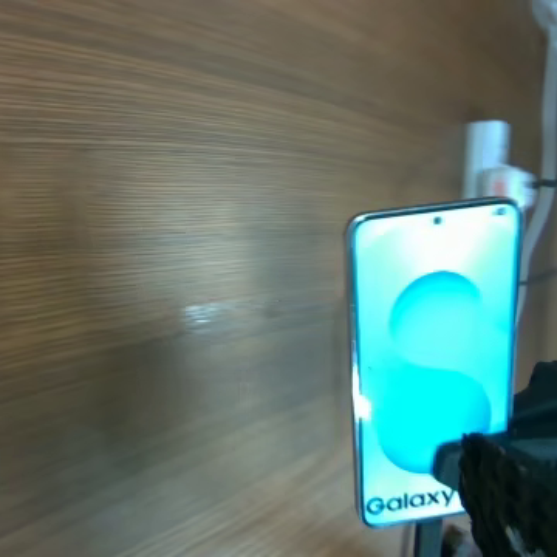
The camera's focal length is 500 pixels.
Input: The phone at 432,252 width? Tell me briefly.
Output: Best guess: 6.1 centimeters.
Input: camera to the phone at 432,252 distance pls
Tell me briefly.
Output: Roughly 18.0 centimeters.
